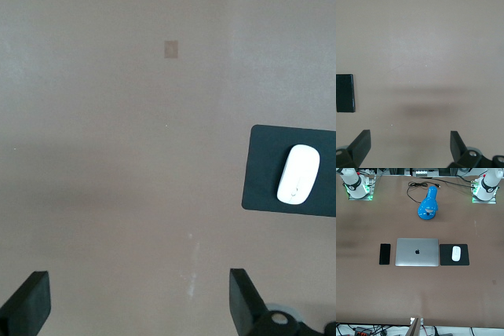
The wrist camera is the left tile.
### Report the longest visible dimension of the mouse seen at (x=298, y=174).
Around 10.9 centimetres

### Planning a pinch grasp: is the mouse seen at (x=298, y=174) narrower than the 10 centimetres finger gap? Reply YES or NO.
YES

